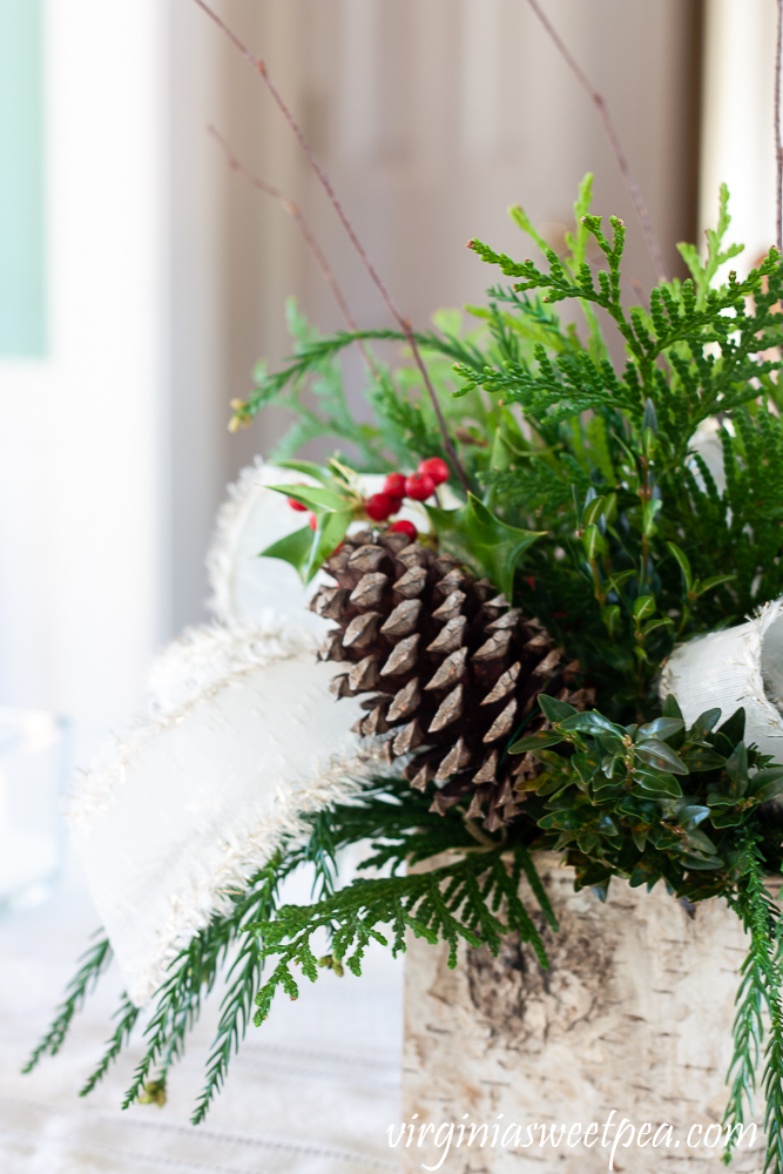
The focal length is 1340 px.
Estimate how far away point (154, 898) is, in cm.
44.2
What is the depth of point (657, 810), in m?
0.391
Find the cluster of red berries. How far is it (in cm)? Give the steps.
Pixel: (397, 493)
Opposite edges: (310, 526), (447, 477)
Size in pixels = sqrt((447 - 310)^2 + (526 - 477)^2) = 145 px
Actual size: about 5.0 cm
Depth = focal length * actual size / size in pixels = 1340 * 5.0 / 145 = 46.2 cm
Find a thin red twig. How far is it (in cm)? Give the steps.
Pixel: (304, 234)
Opposite edges: (210, 126), (379, 372)
Size in pixels = sqrt((379 - 210)^2 + (372 - 126)^2) = 298 px
Actual size: about 11.2 cm
Depth = focal length * actual size / size in pixels = 1340 * 11.2 / 298 = 50.4 cm
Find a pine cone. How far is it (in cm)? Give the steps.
Pixel: (440, 667)
Opposite edges: (351, 535), (520, 801)
Size in pixels = sqrt((520 - 351)^2 + (801 - 535)^2) = 315 px
Actual size: about 9.7 cm
Depth = focal length * actual size / size in pixels = 1340 * 9.7 / 315 = 41.3 cm
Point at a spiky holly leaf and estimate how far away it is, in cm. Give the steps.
Pixel: (484, 540)
Opposite edges: (426, 506), (517, 562)
Size in pixels = sqrt((517 - 426)^2 + (562 - 506)^2) = 107 px
Actual size: about 3.4 cm
Depth = focal length * actual size / size in pixels = 1340 * 3.4 / 107 = 42.6 cm
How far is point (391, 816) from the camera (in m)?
0.463
